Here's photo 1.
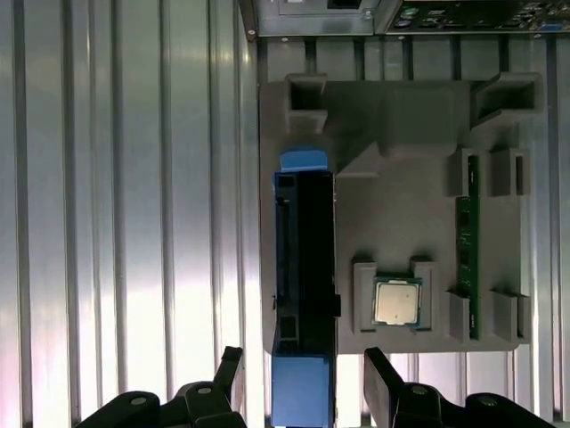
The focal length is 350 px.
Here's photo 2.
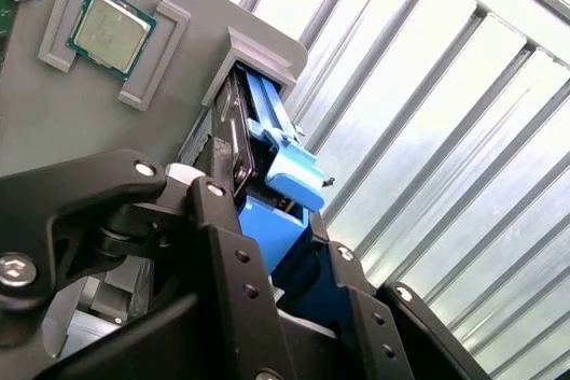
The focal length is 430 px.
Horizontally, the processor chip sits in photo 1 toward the right.
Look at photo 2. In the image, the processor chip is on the left.
